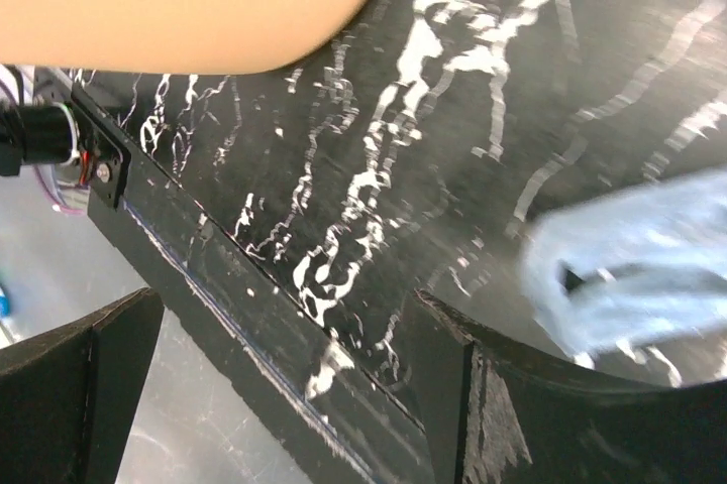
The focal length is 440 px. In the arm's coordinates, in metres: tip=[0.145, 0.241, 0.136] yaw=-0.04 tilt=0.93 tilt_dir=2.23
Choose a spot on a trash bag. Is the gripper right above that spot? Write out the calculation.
Trash bag: at (626, 254)
Where the gripper would land: (431, 241)
Error right in the image ≈ 0.089 m
Error up in the image ≈ 0.011 m, after correcting for the viewing angle (in raw pixels, the point is below the landing spot)
Image right, in the arm's axes = (cos(yaw), sin(yaw)) = (cos(-0.04), sin(-0.04)) = (0.999, -0.040)
Image up, in the arm's axes = (-sin(yaw), cos(yaw)) = (0.040, 0.999)
Move = error right * image right + error up * image up = 0.089 * (0.999, -0.040) + 0.011 * (0.040, 0.999) = (0.089, 0.007) m
New position = tip + move = (0.145, 0.241) + (0.089, 0.007) = (0.234, 0.248) m
Distance to move = sqrt(0.089^2 + 0.007^2) = 0.089 m
Lined up (within 0.02 m)? 0.089 >= 0.02, so no
